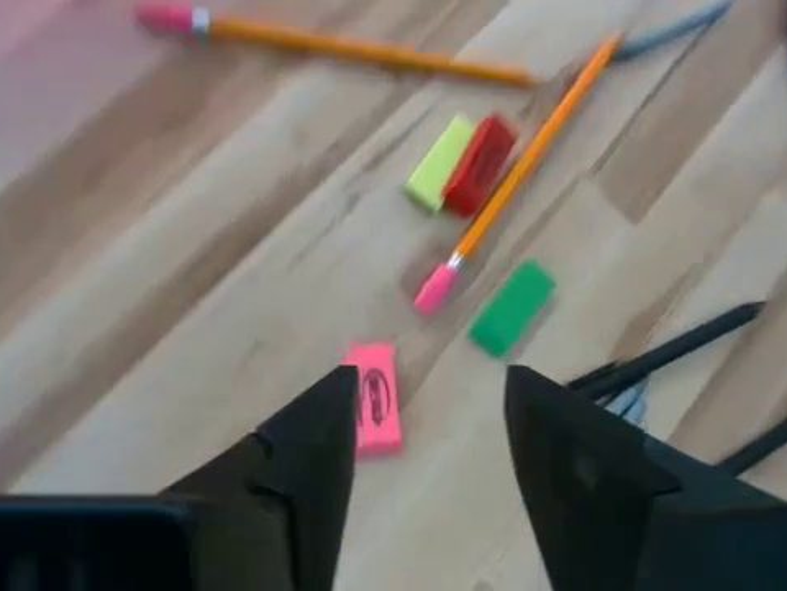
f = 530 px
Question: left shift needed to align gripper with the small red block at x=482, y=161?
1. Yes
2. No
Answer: 2

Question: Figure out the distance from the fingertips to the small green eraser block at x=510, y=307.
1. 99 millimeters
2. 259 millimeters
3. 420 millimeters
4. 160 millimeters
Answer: 4

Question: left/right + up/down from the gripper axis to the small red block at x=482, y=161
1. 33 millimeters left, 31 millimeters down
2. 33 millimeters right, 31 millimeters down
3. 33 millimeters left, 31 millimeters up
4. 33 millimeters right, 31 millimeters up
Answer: 4

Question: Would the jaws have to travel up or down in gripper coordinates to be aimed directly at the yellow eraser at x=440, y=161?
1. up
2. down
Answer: 1

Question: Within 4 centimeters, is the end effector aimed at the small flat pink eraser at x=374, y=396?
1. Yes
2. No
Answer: 2

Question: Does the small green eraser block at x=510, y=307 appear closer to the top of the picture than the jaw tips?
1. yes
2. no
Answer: 1

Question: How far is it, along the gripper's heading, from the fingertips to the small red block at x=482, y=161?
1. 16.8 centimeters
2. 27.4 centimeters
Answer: 1

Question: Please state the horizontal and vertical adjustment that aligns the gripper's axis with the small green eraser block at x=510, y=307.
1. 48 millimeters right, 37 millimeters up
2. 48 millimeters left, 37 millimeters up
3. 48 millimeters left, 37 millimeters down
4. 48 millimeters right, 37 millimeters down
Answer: 4

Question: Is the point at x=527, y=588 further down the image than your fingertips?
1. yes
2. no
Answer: 1

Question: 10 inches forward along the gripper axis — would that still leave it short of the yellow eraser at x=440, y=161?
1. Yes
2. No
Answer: 2

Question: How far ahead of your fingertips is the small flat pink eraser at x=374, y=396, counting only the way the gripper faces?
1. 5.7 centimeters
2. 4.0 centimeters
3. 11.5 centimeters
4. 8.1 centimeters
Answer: 3

